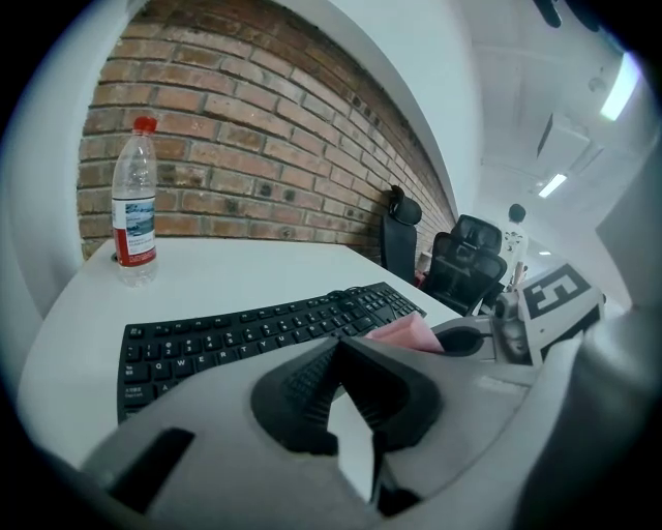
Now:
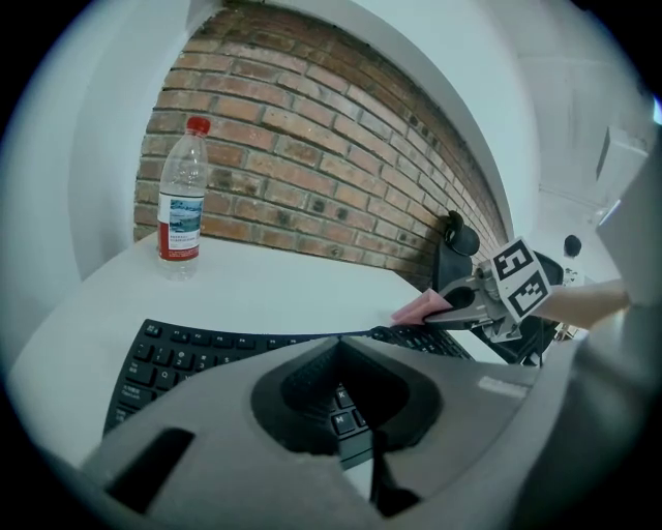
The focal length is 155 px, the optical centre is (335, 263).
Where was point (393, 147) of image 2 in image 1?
[336, 128]
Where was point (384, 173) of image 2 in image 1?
[327, 153]
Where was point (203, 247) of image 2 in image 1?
[158, 248]
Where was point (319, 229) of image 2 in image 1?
[268, 213]
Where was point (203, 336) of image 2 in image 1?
[183, 325]
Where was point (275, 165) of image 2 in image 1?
[219, 153]
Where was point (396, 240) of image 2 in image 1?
[344, 216]
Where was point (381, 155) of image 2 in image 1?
[324, 136]
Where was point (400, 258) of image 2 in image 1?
[350, 232]
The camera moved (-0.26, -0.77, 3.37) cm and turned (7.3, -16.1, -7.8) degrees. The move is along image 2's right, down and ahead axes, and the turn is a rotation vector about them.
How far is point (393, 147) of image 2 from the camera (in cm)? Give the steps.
Match in image 1: (336, 128)
Lens distortion: too large to triangulate
Estimated depth: about 42.1 cm
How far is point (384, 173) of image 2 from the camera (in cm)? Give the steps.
Match in image 1: (327, 153)
Lens distortion: too large to triangulate
Estimated depth: about 45.0 cm
